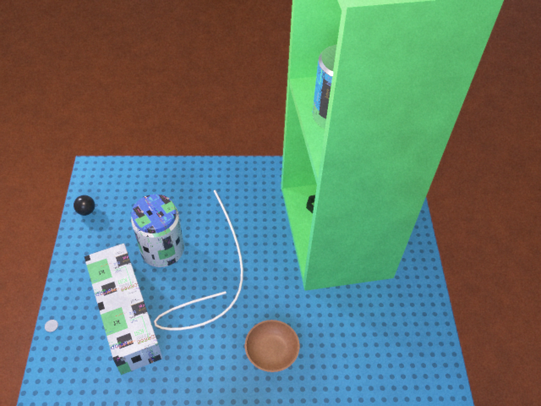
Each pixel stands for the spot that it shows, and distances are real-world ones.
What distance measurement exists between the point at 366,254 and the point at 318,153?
0.742 feet

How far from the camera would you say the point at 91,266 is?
98.0 centimetres

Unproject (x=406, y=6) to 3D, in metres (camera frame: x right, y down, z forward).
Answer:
(0.136, -0.197, 0.576)

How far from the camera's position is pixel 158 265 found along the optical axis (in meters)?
1.044

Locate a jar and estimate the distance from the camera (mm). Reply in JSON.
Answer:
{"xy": [157, 230], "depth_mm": 962}

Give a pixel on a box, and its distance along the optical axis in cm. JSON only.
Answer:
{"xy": [122, 309], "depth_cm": 93.4}

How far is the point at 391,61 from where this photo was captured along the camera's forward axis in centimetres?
63.1

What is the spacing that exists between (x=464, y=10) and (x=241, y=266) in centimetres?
61.6

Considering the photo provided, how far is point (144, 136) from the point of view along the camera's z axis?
2197 mm

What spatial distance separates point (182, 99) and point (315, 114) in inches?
61.31

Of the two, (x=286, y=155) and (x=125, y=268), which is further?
(x=286, y=155)

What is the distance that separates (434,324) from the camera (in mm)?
1002

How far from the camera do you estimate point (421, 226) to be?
1.126m

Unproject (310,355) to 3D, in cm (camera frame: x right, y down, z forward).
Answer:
(6.7, 25.5, 96.2)

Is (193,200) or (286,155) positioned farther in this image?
(193,200)

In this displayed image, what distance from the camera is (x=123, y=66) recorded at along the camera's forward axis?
7.989ft

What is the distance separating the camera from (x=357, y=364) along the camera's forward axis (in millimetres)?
955

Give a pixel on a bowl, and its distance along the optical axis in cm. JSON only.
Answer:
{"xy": [272, 346], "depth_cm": 96.6}

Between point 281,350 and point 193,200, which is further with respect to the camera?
point 193,200

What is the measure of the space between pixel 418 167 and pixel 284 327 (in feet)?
1.192
